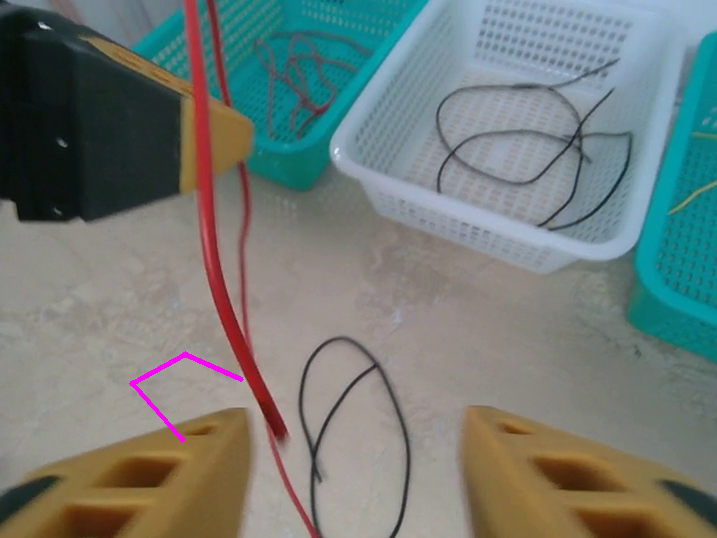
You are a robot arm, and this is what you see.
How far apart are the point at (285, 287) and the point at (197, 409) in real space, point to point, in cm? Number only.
13.8
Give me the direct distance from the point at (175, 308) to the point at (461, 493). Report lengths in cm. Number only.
31.2
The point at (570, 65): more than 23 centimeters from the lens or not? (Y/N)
Y
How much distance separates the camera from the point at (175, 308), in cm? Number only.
44.5
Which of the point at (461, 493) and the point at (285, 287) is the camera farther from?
point at (285, 287)
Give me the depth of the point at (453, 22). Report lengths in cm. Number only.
54.2
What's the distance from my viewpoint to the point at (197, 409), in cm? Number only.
39.4
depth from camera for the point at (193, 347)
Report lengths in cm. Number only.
42.3
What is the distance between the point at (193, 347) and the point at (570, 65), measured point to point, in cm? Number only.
54.1
